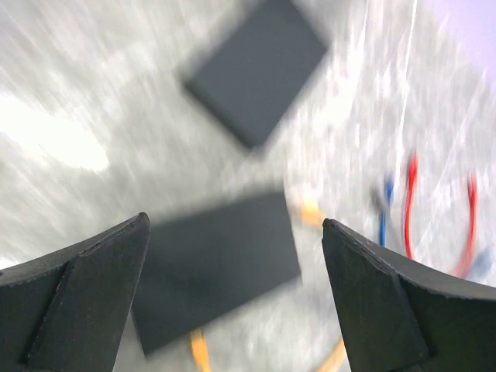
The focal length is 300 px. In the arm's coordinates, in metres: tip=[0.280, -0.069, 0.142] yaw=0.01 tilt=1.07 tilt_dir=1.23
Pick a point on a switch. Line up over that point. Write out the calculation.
Switch: at (217, 267)
Where the gripper would land: (170, 219)
Offset right in the image: about 0.043 m
Offset up in the image: about -0.041 m
Image right, in the arm's axes = (cos(yaw), sin(yaw)) = (cos(0.01), sin(0.01)) = (1.000, 0.010)
Image up, in the arm's axes = (-sin(yaw), cos(yaw)) = (-0.010, 1.000)
Move = offset right * image right + offset up * image up = 0.043 * (1.000, 0.010) + (-0.041) * (-0.010, 1.000) = (0.043, -0.041) m
Goal = tip + move = (0.280, -0.069) + (0.043, -0.041) = (0.323, -0.110) m
Length of the move = sqrt(0.043^2 + (-0.041)^2) = 0.059 m
Lined up already (within 0.02 m)? 0.059 >= 0.02, so no
